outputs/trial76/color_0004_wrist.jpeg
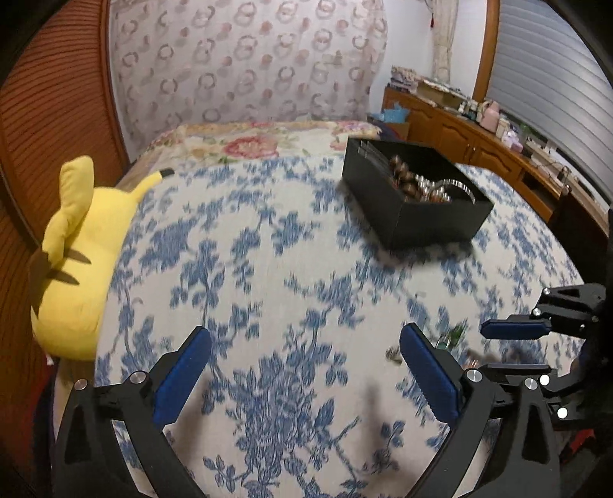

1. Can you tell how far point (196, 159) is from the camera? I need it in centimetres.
87.3 cm
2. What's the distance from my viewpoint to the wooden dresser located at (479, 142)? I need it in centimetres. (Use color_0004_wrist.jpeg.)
106.2 cm
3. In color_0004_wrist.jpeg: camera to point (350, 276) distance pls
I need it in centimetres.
18.6 cm
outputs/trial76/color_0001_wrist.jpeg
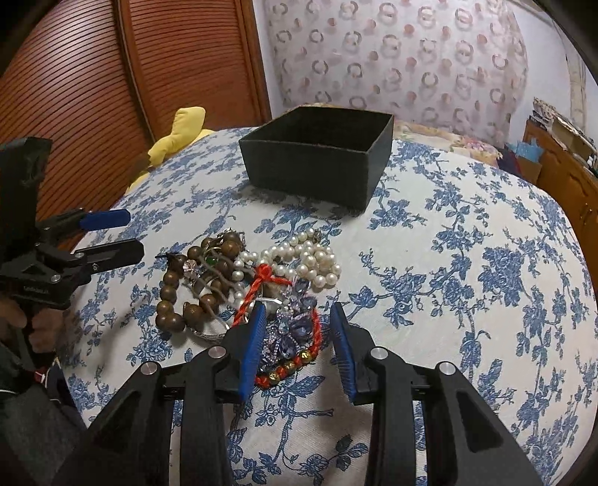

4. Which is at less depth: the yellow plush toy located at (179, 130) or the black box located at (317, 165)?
the black box
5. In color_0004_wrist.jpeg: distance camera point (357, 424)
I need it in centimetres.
11.4 cm
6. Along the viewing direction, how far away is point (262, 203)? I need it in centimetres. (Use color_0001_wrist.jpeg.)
22.2 cm
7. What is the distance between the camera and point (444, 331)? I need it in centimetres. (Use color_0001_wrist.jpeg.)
11.6 cm
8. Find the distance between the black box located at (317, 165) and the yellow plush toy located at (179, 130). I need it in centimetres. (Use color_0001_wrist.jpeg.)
59.9 cm
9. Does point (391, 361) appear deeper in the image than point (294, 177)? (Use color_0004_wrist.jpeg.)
no
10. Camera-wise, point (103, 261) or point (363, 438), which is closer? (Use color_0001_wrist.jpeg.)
point (363, 438)
